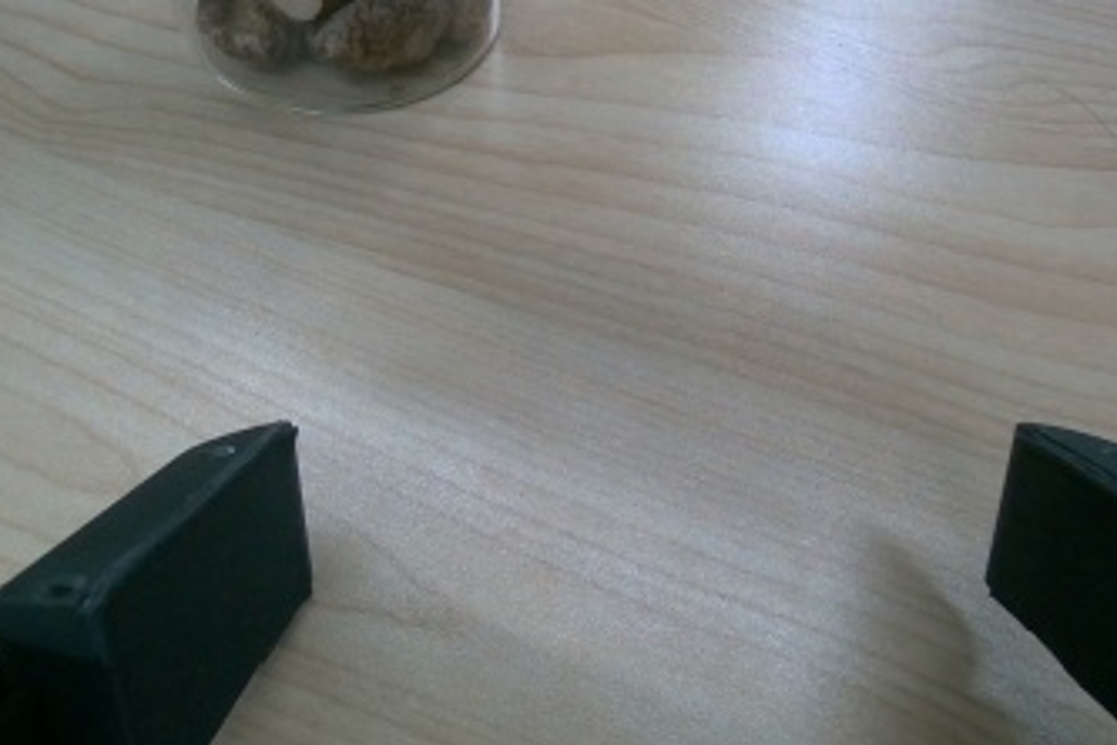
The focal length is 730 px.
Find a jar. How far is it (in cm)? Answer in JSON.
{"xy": [313, 55], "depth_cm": 13.0}
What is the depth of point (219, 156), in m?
0.132
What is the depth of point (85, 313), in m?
0.114
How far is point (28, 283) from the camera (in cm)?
11.6
